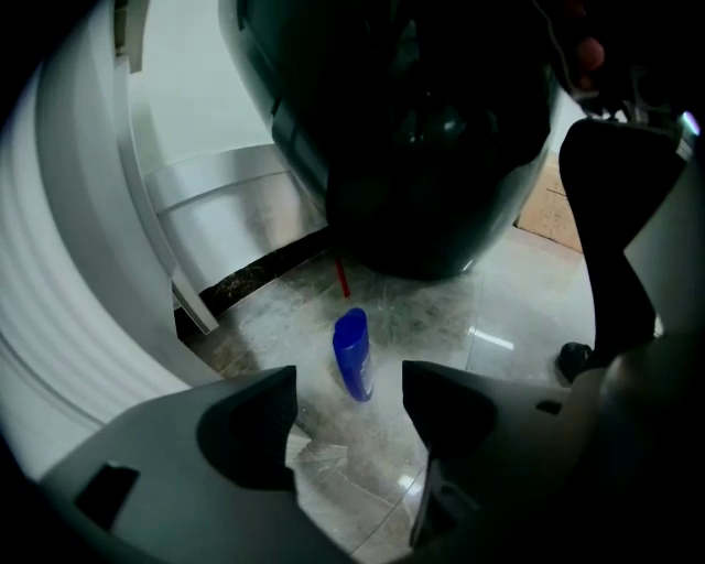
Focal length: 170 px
Prompt: Please compare pixel x=241, y=219 and pixel x=425, y=325 and say which is nearer to the camera. Use a full sentence.
Response: Of pixel x=241, y=219 and pixel x=425, y=325, the camera is closer to pixel x=425, y=325.

Prompt: Pixel x=263, y=302 — depth (cm)? Use a full sentence.
Response: Relative to the camera, pixel x=263, y=302 sits at a depth of 45.2 cm.

Prompt: How far does the camera sit from pixel x=377, y=347 (cm)? Use a full sentence.
Response: The estimated depth of pixel x=377, y=347 from the camera is 32.1 cm.

Prompt: Find out if pixel x=474, y=338 is farther than 60 cm from the camera
Reply YES or NO.
Response: NO

Prompt: Is distance camera to pixel x=388, y=380 smaller than 35 cm? Reply YES or NO.
Response: YES

Prompt: How far away from the viewer does pixel x=306, y=364 sit (cm)? Use a full sentence.
Response: Pixel x=306, y=364 lies at roughly 30.0 cm from the camera.

